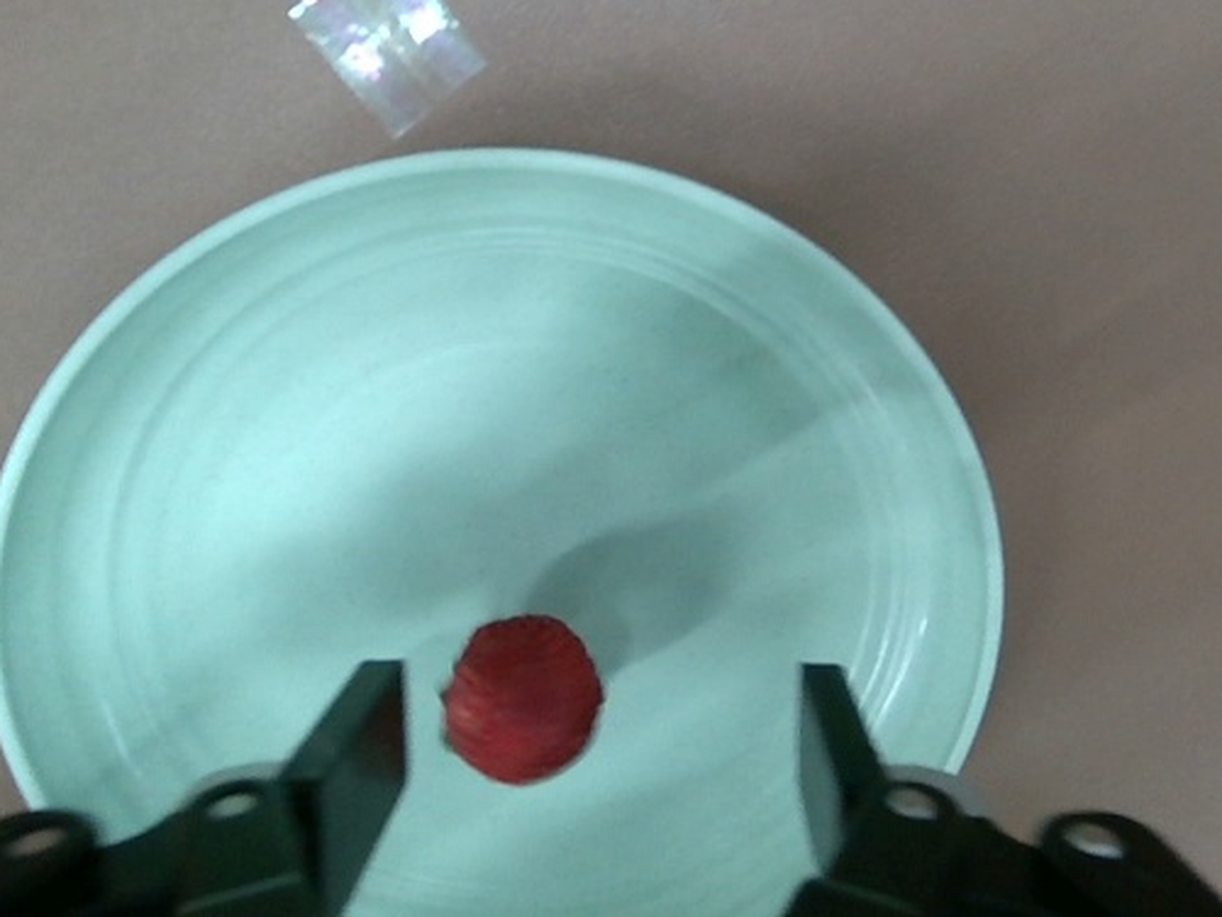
Planning a pinch grasp: is the berry narrower than the 1.5 centimetres finger gap?
(A) No
(B) Yes
-> A
For the log: distance between the berry at (523, 696) and the plate at (191, 484)?
(A) 8 centimetres
(B) 4 centimetres
(C) 11 centimetres
(D) 6 centimetres
-> A
